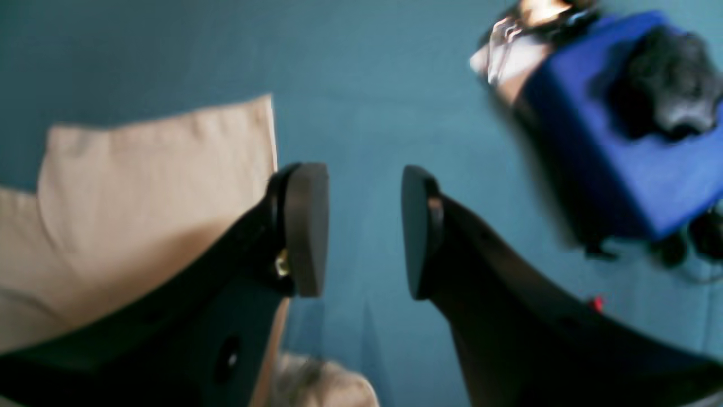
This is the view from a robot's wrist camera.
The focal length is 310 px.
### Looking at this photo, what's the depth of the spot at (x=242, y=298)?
About 0.072 m.

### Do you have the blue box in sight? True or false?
True.

